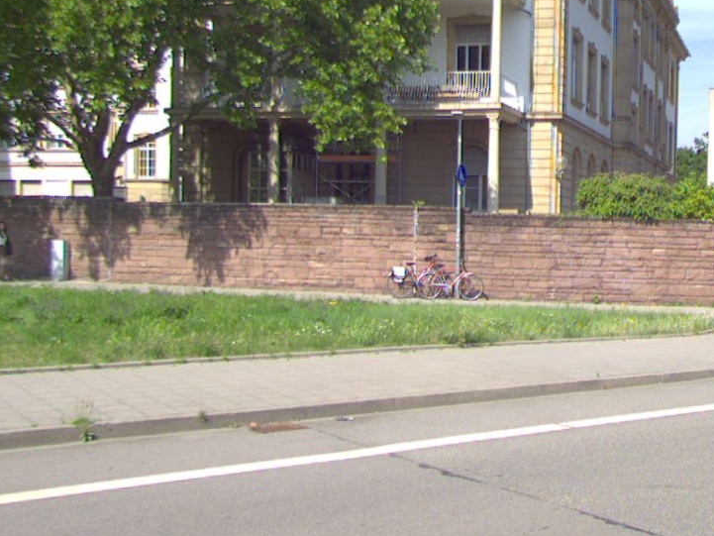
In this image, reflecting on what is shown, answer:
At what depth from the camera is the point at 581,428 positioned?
28.4ft

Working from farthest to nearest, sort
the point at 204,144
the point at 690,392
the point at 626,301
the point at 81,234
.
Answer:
the point at 204,144 > the point at 81,234 > the point at 626,301 > the point at 690,392

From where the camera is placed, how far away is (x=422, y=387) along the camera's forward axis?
10.5 meters

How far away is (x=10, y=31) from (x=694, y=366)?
2243 centimetres

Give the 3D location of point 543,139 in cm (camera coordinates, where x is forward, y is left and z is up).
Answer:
(3700, -712, 474)

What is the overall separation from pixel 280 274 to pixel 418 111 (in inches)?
448

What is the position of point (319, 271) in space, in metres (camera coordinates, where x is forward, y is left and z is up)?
(26.77, 0.92, -0.11)

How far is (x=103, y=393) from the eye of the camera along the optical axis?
10.0 meters

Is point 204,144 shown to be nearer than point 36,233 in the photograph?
No

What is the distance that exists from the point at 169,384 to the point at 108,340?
9.64 feet

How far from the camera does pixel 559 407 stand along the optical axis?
9923 mm

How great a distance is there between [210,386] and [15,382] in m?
1.90

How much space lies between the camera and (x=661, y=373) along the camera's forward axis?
39.6ft

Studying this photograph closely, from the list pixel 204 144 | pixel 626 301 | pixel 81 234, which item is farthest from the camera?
pixel 204 144

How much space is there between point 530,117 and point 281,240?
1393 centimetres

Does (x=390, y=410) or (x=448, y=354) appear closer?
(x=390, y=410)

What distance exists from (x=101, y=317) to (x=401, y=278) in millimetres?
10217

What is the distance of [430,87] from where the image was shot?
120ft

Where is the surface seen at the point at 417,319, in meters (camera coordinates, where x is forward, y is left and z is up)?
(16.48, -1.05, -0.82)

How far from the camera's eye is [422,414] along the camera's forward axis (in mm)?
9607

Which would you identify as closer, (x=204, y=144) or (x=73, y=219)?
(x=73, y=219)

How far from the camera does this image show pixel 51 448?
817cm

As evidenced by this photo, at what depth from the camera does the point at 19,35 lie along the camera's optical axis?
27.6 meters
